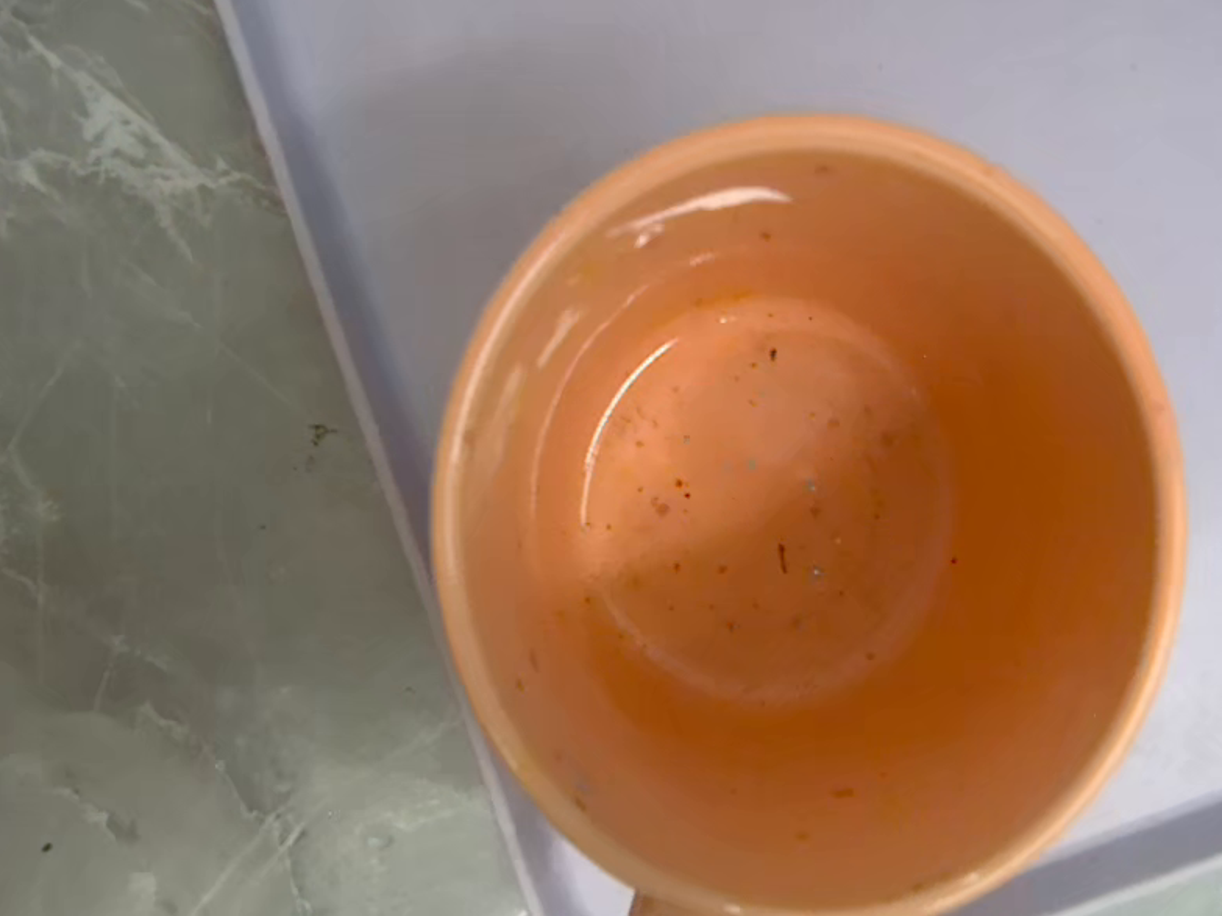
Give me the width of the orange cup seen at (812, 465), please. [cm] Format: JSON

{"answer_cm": 8.6}

